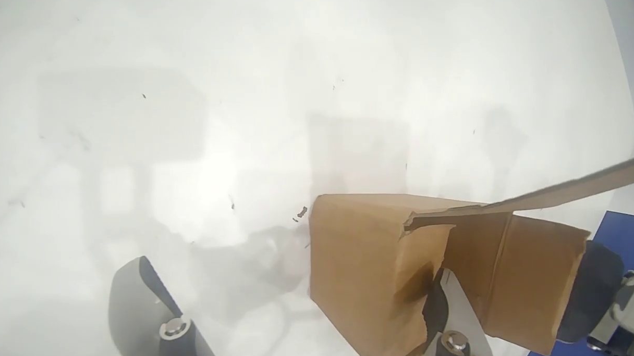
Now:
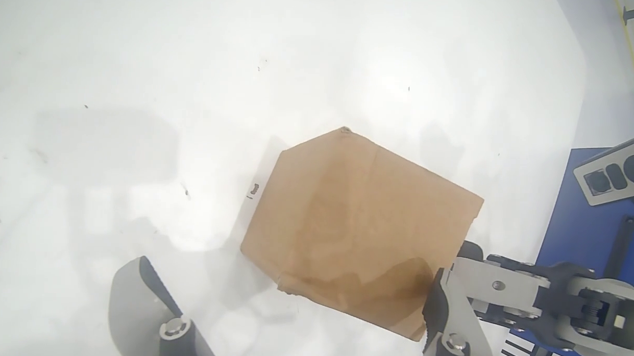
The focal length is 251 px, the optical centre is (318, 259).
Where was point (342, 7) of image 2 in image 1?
[428, 37]
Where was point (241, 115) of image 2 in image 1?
[305, 133]
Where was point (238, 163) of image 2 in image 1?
[292, 183]
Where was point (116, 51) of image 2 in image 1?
[187, 40]
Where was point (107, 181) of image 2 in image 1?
[152, 182]
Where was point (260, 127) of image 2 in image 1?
[322, 149]
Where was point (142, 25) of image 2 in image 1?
[221, 17]
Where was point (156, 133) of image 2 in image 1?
[214, 139]
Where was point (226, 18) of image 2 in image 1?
[311, 27]
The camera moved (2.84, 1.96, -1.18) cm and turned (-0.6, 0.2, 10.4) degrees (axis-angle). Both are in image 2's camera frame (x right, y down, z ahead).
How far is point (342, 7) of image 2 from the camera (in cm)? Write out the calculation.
In image 1: (428, 37)
Lens distortion: too large to triangulate
Estimated depth ≈ 17.1 cm
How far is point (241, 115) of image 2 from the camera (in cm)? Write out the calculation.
In image 1: (305, 133)
Lens distortion: small
Without the rotation = (305, 133) rotated by (0.6, -0.2, -10.4) degrees = (281, 134)
Shift in x = 281 − 241 = 40 px
Pixels from centre = 281 − 318 = -37 px
Depth = (focal length × move right − pixels from centre × move ahead) / shift = (251 × 2.84 − (-37) × (-1.18)) / 40 = (712.84 − 43.66) / 40 = 669.18 / 40 = 16.7 cm
